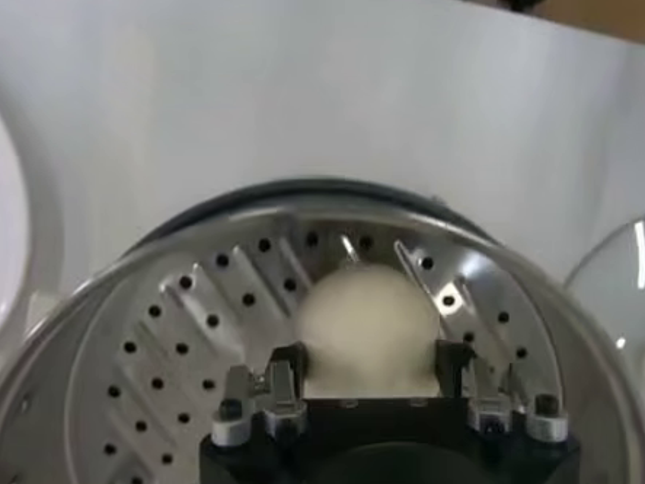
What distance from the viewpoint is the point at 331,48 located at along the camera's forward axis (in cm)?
36.8

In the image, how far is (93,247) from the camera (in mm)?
393

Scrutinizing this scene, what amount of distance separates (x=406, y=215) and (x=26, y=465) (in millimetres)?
223

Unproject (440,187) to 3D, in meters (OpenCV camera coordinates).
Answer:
(0.097, -0.045, 0.390)

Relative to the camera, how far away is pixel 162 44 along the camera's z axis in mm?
364

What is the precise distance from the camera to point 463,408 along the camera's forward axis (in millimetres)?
157

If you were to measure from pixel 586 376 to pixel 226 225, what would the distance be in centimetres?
19.1

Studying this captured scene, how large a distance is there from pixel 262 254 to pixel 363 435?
0.124 m

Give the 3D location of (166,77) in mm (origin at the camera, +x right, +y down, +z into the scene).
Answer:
(-117, -124, 369)

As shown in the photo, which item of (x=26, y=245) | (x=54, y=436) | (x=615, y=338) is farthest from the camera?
(x=615, y=338)

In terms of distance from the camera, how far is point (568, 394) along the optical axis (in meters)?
0.264

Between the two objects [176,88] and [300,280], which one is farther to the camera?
[176,88]

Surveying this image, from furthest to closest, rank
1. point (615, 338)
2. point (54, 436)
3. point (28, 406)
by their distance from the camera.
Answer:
point (615, 338) > point (54, 436) > point (28, 406)

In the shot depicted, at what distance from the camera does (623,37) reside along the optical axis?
3.318ft

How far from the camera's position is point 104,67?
1.201ft

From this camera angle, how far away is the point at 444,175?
15.29 inches

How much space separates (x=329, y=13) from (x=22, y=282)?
0.309 m

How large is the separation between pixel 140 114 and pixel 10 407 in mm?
241

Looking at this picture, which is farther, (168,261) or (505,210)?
(505,210)

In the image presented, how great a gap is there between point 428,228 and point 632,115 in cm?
31.9

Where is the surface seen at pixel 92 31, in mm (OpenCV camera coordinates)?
(-168, -154, 360)

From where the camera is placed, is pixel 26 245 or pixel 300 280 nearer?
pixel 300 280

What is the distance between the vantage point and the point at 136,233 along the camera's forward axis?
39.2 cm
